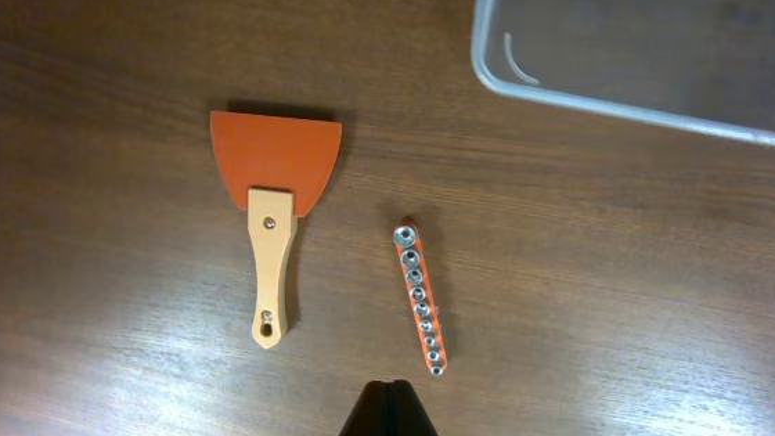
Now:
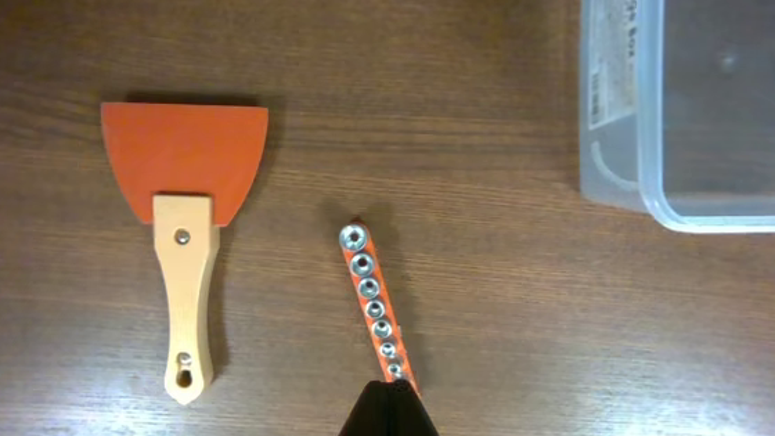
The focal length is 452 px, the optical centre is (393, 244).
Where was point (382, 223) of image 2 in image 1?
[430, 223]
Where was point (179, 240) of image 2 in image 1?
[267, 225]
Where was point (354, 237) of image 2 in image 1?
[406, 234]
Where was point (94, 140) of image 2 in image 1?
[203, 138]
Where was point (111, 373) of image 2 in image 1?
[211, 318]
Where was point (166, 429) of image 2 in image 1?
[250, 364]
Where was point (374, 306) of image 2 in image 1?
[417, 291]
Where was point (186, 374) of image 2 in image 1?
[267, 326]
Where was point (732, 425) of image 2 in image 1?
[711, 414]
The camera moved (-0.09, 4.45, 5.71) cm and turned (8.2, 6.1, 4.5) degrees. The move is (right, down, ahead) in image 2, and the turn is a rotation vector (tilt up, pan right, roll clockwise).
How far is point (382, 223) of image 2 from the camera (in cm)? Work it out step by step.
Same point in image 1: (430, 223)
Lens distortion: small
With the camera's turn undone = (430, 223) rotated by (-8.2, -6.1, -4.5) degrees = (383, 287)
Parallax in y = 287 − 223 = 64 px
Pixels from centre = 287 − 244 = 43 px
Depth = (focal length × move down − pixels from centre × move ahead) / parallax = (452 × 4.45 − 43 × 5.71) / 64 = (2011.4 − 245.53) / 64 = 1765.87 / 64 = 27.6 cm
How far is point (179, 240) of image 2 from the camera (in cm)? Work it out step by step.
Same point in image 1: (267, 225)
Lens distortion: small
With the camera's turn undone = (267, 225) rotated by (-8.2, -6.1, -4.5) degrees = (214, 303)
Parallax in y = 303 − 240 = 63 px
Pixels from centre = 303 − 244 = 59 px
Depth = (focal length × move down − pixels from centre × move ahead) / parallax = (452 × 4.45 − 59 × 5.71) / 63 = (2011.4 − 336.89) / 63 = 1674.51 / 63 = 26.6 cm
